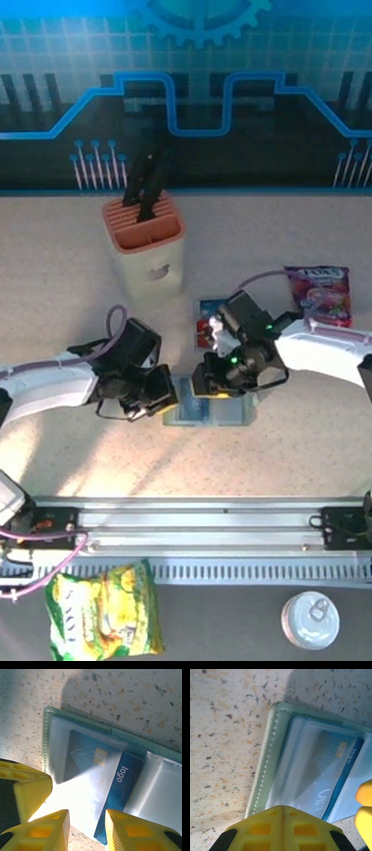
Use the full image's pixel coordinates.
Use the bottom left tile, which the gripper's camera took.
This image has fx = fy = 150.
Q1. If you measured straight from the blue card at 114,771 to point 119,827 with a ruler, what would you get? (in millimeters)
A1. Around 37 mm, point to point.

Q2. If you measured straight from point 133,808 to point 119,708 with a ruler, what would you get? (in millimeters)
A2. Around 64 mm, point to point.

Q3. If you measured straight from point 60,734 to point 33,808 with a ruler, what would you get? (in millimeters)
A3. Around 59 mm, point to point.

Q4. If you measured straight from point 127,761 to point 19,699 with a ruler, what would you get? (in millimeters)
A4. Around 121 mm, point to point.

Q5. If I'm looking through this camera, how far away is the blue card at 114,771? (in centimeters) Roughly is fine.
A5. It's about 10 cm away.

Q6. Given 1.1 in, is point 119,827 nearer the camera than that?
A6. no

